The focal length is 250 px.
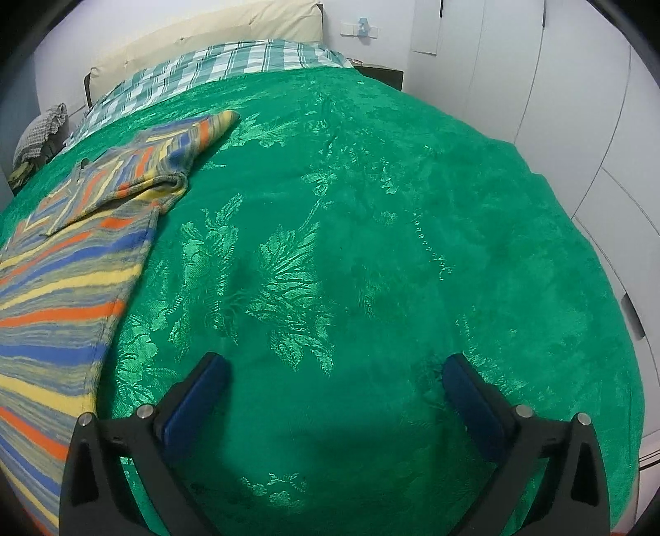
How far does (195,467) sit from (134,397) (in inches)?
1.59

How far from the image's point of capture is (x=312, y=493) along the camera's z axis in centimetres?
6.6

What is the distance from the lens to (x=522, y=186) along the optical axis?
6.42 inches

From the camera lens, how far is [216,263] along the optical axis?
0.118 meters

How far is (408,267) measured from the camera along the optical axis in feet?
0.382

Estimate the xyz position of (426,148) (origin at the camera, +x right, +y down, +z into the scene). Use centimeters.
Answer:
(8.0, -11.4, 18.6)

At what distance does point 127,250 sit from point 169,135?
204mm

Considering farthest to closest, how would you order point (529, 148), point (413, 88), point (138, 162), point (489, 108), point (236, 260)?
point (413, 88)
point (489, 108)
point (529, 148)
point (138, 162)
point (236, 260)

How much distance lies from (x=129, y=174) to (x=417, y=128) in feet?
0.950

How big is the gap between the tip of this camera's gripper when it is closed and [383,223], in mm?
73

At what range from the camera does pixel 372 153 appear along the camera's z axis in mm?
177

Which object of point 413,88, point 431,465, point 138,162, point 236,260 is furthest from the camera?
point 413,88

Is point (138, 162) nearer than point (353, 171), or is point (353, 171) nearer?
point (353, 171)

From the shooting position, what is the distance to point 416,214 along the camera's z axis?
137 mm

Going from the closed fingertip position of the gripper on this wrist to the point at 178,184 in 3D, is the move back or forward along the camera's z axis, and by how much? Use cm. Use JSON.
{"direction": "forward", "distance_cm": 2.4}

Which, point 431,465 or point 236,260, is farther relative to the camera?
point 236,260

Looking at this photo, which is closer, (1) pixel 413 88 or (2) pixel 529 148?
(2) pixel 529 148

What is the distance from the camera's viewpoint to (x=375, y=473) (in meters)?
0.071

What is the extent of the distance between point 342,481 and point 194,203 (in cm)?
17.1

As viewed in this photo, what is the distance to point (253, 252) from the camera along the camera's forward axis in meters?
0.121

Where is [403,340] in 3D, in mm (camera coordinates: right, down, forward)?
(28, 23, 98)

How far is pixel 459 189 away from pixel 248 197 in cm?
14.0

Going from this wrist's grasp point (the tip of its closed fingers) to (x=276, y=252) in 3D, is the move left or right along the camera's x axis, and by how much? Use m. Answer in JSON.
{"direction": "left", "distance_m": 0.028}

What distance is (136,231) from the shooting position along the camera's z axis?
126mm

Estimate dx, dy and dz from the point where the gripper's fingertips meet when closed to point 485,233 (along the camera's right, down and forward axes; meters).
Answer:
(0.089, -0.066, 0.001)

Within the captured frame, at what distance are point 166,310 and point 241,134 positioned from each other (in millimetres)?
188

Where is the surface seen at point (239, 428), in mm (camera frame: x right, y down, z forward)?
(-34, 53, 79)
